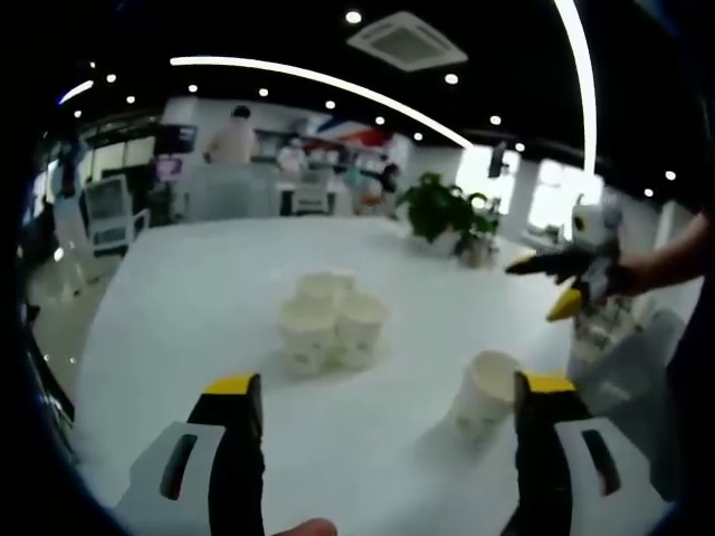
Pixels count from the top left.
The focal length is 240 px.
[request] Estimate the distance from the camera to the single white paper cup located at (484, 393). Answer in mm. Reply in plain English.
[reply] The z-distance from the camera to the single white paper cup located at (484, 393) is 175 millimetres.
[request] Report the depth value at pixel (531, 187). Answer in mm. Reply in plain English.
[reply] Pixel (531, 187) has a depth from the camera of 4390 millimetres.
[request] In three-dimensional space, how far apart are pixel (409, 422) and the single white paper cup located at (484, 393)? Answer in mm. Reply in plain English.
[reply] The straight-line distance between pixel (409, 422) and the single white paper cup located at (484, 393) is 107 millimetres.
